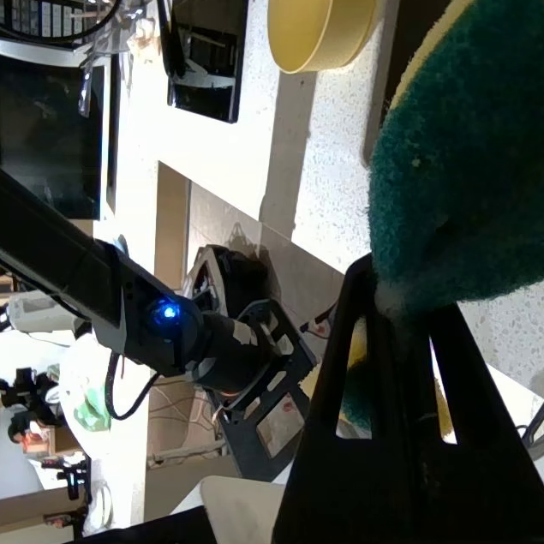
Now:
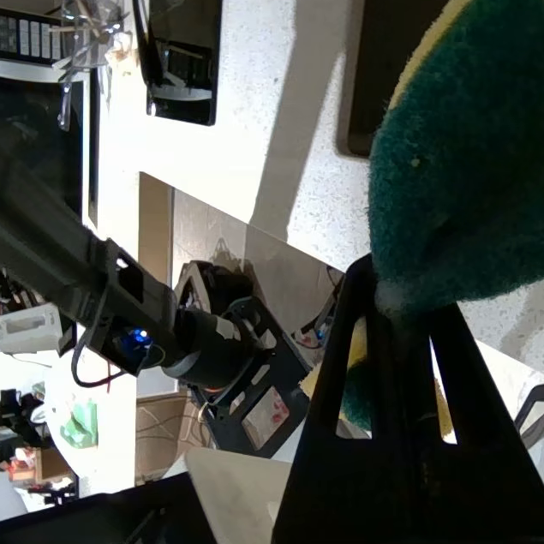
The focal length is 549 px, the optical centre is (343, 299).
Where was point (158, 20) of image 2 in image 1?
[181, 8]
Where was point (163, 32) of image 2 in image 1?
[186, 18]
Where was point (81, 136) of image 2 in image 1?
[101, 119]
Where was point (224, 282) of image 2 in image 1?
[239, 267]
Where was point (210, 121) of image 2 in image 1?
[231, 117]
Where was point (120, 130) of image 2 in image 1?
[140, 118]
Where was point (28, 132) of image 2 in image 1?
[48, 111]
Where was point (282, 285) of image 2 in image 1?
[296, 273]
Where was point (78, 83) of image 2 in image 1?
[99, 68]
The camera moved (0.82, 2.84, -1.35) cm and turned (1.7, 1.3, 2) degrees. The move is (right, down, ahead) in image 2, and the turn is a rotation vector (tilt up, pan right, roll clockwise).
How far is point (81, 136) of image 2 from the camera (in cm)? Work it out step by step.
In image 1: (101, 119)
Lens distortion: small
Without the rotation = (101, 119) rotated by (-1.7, -1.3, -2) degrees = (82, 144)
Disparity in y = 144 − 136 = 8 px, too small to triangulate
Estimated depth ≈ 126.1 cm
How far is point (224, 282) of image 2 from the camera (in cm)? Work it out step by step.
In image 1: (239, 267)
Lens distortion: small
Without the rotation = (239, 267) rotated by (-1.7, -1.3, -2) degrees = (225, 287)
Disparity in y = 287 − 282 = 5 px, too small to triangulate
Estimated depth ≈ 252.1 cm
